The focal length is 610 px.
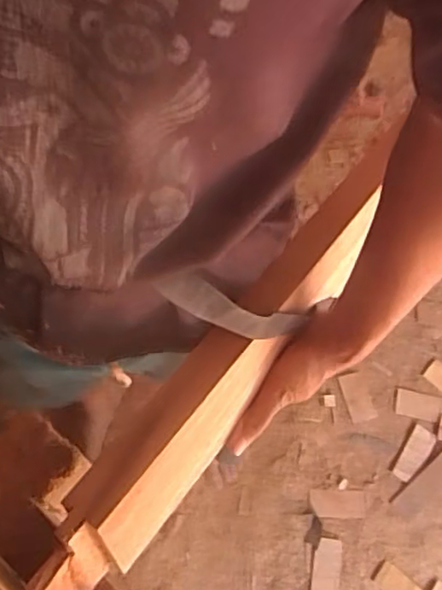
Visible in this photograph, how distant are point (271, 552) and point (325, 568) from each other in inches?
4.17

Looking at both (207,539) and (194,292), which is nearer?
(194,292)

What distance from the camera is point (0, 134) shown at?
24.1 centimetres

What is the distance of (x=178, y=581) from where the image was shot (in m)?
1.072

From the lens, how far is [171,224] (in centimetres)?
32.3

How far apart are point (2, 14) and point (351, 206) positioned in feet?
1.329

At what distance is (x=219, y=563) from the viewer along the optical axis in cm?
109.5

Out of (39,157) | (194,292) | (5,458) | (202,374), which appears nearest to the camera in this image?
(39,157)

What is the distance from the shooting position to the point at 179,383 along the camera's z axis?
439mm

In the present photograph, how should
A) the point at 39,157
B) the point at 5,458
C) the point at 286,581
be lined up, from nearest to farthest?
the point at 39,157 < the point at 5,458 < the point at 286,581

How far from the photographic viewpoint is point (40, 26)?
8.29 inches

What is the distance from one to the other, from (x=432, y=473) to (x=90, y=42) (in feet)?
4.027

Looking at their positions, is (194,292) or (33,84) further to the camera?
(194,292)

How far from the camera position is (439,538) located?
1.180 metres

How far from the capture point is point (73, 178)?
0.900ft

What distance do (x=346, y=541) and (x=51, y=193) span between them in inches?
42.45

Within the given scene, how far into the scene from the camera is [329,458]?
122.3cm

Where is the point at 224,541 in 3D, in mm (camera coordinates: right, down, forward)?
(7, 471, 1115)

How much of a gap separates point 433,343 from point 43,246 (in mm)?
1248

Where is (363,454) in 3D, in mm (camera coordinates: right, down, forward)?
(296, 334, 1240)

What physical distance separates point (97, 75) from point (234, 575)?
3.480ft

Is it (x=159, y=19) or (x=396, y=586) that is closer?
(x=159, y=19)

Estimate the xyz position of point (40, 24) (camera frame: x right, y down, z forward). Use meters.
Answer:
(-0.060, -0.089, 0.209)
